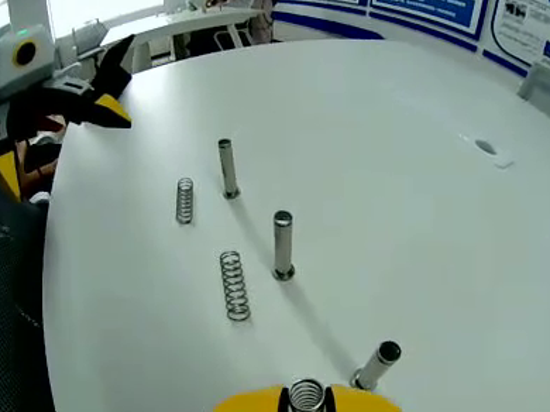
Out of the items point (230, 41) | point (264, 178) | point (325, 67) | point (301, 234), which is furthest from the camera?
point (230, 41)

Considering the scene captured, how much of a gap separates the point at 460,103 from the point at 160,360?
26.14 inches

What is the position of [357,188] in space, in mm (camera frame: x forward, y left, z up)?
(293, -83, 19)

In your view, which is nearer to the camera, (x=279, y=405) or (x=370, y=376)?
(x=279, y=405)

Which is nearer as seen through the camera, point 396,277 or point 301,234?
point 396,277

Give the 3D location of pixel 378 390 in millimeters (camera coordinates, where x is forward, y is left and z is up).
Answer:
(150, -62, -113)

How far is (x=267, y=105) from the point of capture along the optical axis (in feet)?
1.466

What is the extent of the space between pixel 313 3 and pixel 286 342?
3950 mm

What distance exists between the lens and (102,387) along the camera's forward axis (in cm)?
15.2

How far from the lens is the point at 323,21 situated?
307.5cm

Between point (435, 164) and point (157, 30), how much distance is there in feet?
6.920

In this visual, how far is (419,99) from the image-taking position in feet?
1.633

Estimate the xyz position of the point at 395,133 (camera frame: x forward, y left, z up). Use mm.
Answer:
(385, -165, 106)

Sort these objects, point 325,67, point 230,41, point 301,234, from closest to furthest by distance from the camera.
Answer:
point 301,234 → point 325,67 → point 230,41

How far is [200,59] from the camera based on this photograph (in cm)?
70.6

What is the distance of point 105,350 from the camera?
0.172m

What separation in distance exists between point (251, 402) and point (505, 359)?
0.199 m

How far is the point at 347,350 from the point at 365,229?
0.113 meters

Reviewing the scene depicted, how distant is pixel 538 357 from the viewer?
0.143 m

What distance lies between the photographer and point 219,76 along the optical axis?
22.50 inches

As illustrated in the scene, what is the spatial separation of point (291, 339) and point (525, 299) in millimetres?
212

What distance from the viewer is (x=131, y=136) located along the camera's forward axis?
1.319ft

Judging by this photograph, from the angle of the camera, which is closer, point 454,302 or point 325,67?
point 454,302
